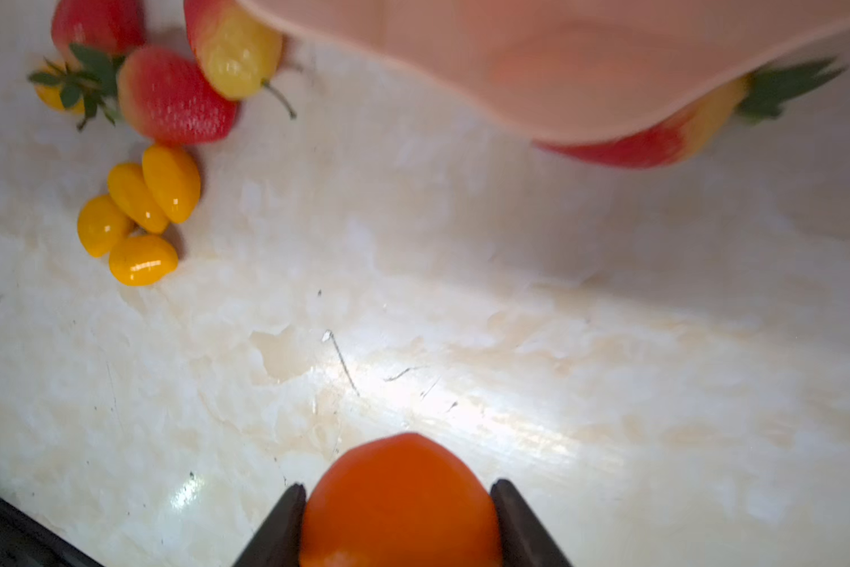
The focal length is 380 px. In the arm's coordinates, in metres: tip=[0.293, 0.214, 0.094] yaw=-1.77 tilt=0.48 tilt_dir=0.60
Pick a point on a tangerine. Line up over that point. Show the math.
Tangerine: pixel (401, 538)
Where the gripper would land: (404, 507)
Gap right in the image ~ 0.006 m
Gap up in the image ~ 0.009 m (as if seen from straight overhead; perspective puts the point's pixel below the landing spot)
Image right, in the arm's axes = (cos(yaw), sin(yaw)) = (cos(-1.77), sin(-1.77)) = (-0.198, -0.980)
Image up, in the arm's axes = (-sin(yaw), cos(yaw)) = (0.980, -0.198)
Move = gap right * image right + gap up * image up = 0.006 * (-0.198, -0.980) + 0.009 * (0.980, -0.198) = (0.008, -0.008) m
Target = tip + move = (0.293, 0.214) + (0.008, -0.008) = (0.301, 0.206) m
Length of the move = sqrt(0.008**2 + (-0.008)**2) = 0.011 m
Lined up before moving (within 0.02 m)? 0.011 < 0.02, so yes
